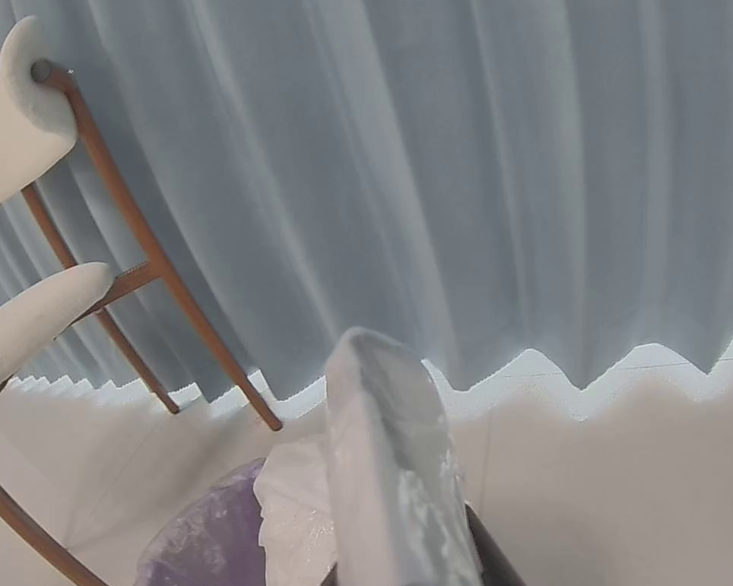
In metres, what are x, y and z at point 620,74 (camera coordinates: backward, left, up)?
(-0.341, -0.265, 0.242)

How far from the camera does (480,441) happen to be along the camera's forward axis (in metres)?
0.557

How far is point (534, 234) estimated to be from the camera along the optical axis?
0.508 meters

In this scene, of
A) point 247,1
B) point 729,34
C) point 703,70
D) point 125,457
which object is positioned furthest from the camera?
point 125,457

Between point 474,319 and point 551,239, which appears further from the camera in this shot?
point 474,319

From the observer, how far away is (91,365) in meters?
1.062

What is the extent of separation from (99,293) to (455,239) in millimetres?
470

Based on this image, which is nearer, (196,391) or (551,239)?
(551,239)

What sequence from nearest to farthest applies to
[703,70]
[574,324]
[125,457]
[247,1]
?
[703,70], [247,1], [574,324], [125,457]

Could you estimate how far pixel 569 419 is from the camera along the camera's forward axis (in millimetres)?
522

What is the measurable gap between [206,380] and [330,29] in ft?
2.318

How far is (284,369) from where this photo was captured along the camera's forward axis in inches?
29.95

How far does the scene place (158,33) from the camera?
507mm

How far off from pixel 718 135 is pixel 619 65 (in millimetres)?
141

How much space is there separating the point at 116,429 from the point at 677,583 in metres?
1.194

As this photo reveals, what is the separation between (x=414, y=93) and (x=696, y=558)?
2.024ft

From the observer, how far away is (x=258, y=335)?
717mm

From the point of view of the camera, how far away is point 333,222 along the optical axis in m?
0.564

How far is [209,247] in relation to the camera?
25.18 inches

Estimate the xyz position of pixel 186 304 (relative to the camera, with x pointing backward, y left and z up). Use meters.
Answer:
(-0.587, 0.276, -0.016)

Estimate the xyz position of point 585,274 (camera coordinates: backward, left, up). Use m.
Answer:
(-0.441, -0.270, 0.025)

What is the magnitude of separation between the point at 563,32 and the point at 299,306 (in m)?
0.600
